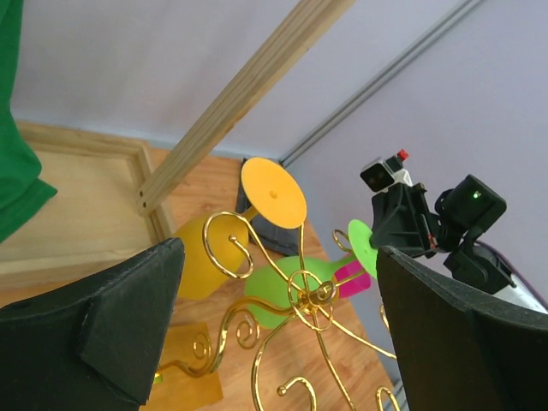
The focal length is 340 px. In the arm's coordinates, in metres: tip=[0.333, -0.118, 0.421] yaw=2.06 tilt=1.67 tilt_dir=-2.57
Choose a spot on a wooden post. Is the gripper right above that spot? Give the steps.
Wooden post: pixel (309, 20)
Spot straight below the gripper: below the picture
Gap right in the picture ≈ 0.011 m
Gap up in the picture ≈ 0.323 m
Picture right, in the arm's axes = (cos(yaw), sin(yaw)) = (cos(2.06), sin(2.06)) = (-0.470, 0.883)
Picture up, in the arm's axes = (-sin(yaw), cos(yaw)) = (-0.883, -0.470)
Move = gap right · picture right + gap up · picture up = 0.011 · (-0.470, 0.883) + 0.323 · (-0.883, -0.470) = (-0.290, -0.142) m
New position = tip + move = (0.333, -0.118) + (-0.290, -0.142) = (0.043, -0.260) m
Distance to move = √((-0.290)² + (-0.142)²) = 0.323 m
Lined up (within 0.02 m)? 0.323 ≥ 0.02, so no
